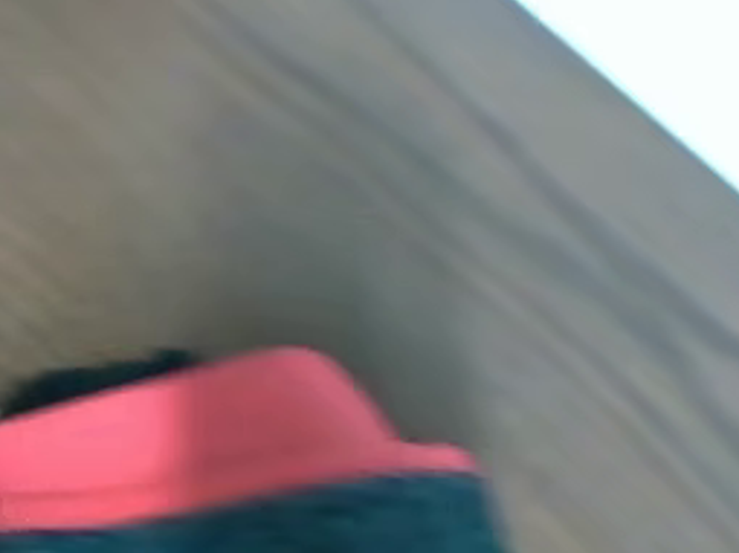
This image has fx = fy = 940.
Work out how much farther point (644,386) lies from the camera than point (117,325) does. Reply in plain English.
The gap is 8.4 cm.
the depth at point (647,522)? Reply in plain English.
Looks like 37.4 cm.
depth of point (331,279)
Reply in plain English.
Maybe 37.1 cm.
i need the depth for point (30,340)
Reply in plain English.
It's roughly 30.7 cm from the lens.
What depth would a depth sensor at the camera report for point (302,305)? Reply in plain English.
35.9 cm from the camera.
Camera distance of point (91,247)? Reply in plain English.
Close to 33.4 cm.
